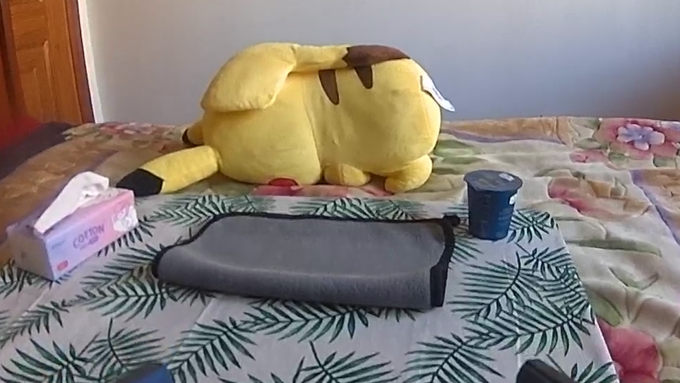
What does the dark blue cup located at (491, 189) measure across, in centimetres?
5.2 cm
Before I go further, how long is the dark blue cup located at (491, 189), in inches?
3.2 in
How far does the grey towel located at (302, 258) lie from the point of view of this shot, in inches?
21.1 in
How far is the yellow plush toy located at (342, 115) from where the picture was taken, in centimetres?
76.5 cm
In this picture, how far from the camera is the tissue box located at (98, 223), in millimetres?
574 mm
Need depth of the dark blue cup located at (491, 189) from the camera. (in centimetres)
55.8 cm
